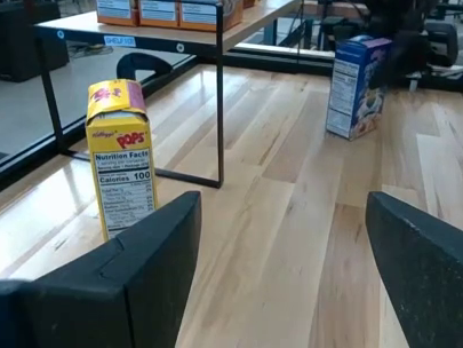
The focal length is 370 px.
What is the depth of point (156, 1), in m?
0.351
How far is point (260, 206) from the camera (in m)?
0.361
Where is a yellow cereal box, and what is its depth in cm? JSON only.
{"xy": [117, 126], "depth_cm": 23.9}
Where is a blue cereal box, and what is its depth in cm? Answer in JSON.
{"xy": [356, 101], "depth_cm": 45.7}
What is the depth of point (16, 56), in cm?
301.7
